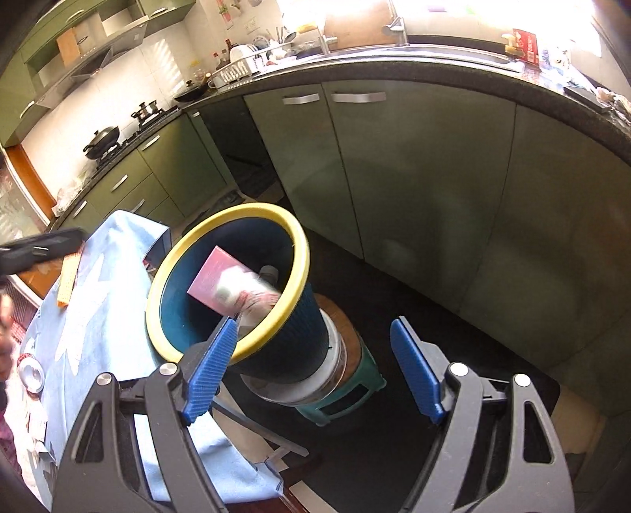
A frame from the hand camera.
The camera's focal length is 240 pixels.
In this picture, how far from the camera is pixel (x=496, y=124) (centimetres)? Format: JSON
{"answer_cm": 24.4}
If you measured straight from pixel (x=496, y=124) to pixel (x=207, y=90) with a ruler, what would you get (centimetres)? Format: JSON
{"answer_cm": 170.3}
Which has the larger distance to the camera, pixel (x=386, y=427) or pixel (x=302, y=233)? Format: JSON
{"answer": "pixel (x=386, y=427)"}
how far away is pixel (x=207, y=90) from the camera in this shot
Measure in centimetres. Format: JSON
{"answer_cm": 124.8}
distance camera pixel (x=212, y=211)
Measure in centimetres. Format: JSON
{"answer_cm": 163.8}
